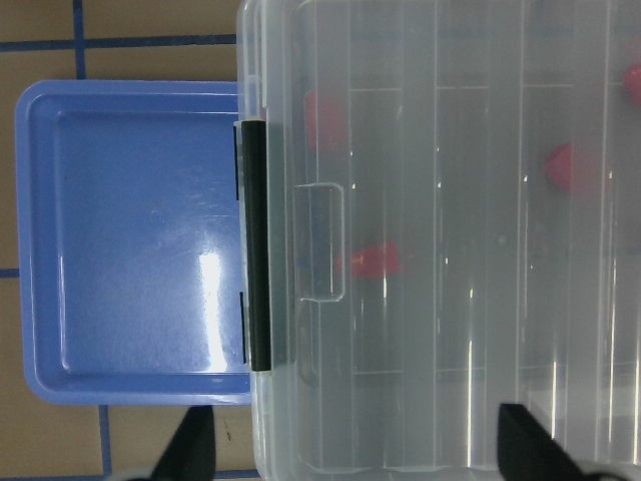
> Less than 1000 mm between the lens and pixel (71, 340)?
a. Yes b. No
a. Yes
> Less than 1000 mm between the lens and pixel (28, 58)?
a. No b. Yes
b. Yes
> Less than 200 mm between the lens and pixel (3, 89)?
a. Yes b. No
b. No
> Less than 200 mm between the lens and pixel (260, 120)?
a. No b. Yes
a. No
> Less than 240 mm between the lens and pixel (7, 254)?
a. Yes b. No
b. No
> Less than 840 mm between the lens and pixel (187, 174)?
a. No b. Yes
b. Yes
